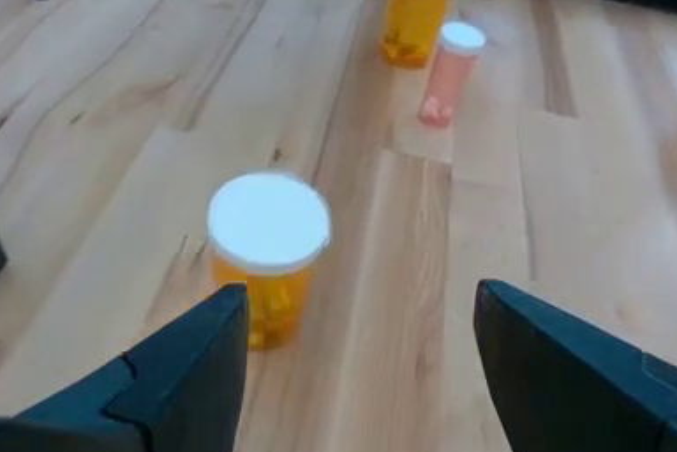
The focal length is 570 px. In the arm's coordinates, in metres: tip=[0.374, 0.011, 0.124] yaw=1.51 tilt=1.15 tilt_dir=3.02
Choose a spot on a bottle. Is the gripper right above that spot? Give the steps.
Bottle: pixel (265, 246)
Where the gripper would land: below the image
Gap right in the image ≈ -0.017 m
Gap up in the image ≈ 0.069 m
Image right, in the arm's axes = (cos(yaw), sin(yaw)) = (cos(1.51), sin(1.51)) = (0.061, 0.998)
Image up, in the arm's axes = (-sin(yaw), cos(yaw)) = (-0.998, 0.061)
Move = gap right * image right + gap up * image up = -0.017 * (0.061, 0.998) + 0.069 * (-0.998, 0.061) = (-0.070, -0.013) m
Target = tip + move = (0.374, 0.011) + (-0.070, -0.013) = (0.304, -0.002) m
Length of the move = sqrt((-0.070)^2 + (-0.013)^2) = 0.071 m
Lined up (within 0.02 m)? 0.071 >= 0.02, so no
